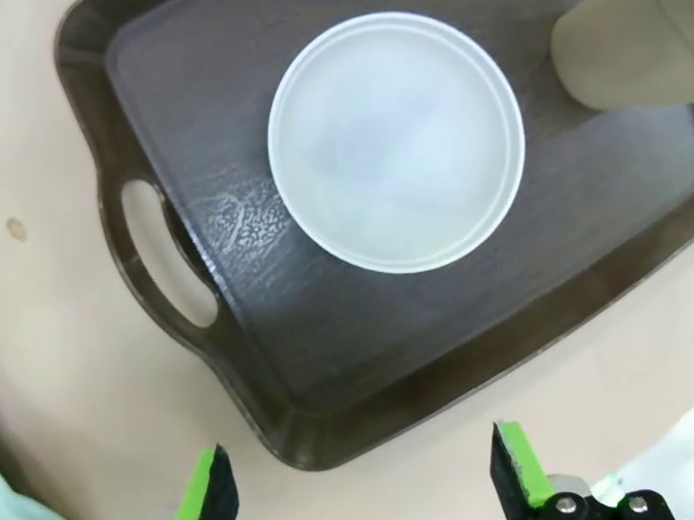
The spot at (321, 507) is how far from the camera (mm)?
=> 291 mm
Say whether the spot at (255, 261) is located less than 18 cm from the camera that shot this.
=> no
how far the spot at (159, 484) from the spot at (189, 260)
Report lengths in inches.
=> 5.6 in
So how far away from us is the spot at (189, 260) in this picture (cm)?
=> 24.2 cm
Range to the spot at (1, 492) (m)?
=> 0.222 m
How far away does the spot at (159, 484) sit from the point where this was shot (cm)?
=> 25.7 cm
